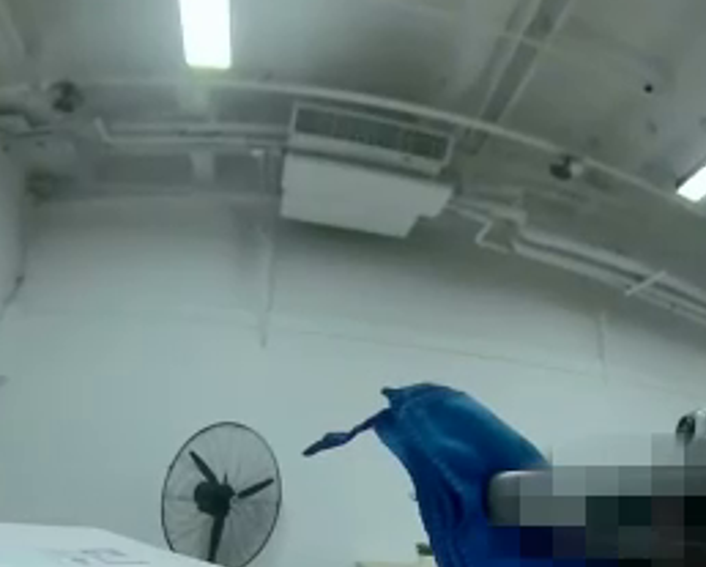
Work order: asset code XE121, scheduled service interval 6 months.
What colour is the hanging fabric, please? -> It is blue.
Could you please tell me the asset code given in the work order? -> The asset code is XE121.
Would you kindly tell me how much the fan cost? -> Sorry, I can't tell that from the photo.
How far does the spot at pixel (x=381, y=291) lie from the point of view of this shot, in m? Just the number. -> 2.88
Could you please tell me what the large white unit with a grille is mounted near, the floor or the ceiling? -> The large white unit with a grille is mounted up near the ceiling.
